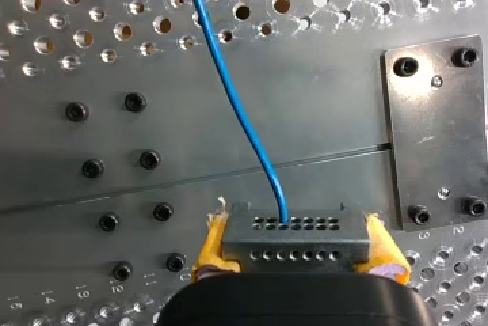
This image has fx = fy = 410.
**Need to know how long the bolted metal plate is before moving on. I need it in centimeters.**
Probably 9.8 centimetres.

**Teleop here, how wide is the bolted metal plate so I can set the jaws? I need it in centimeters.**
Just about 5.1 centimetres.

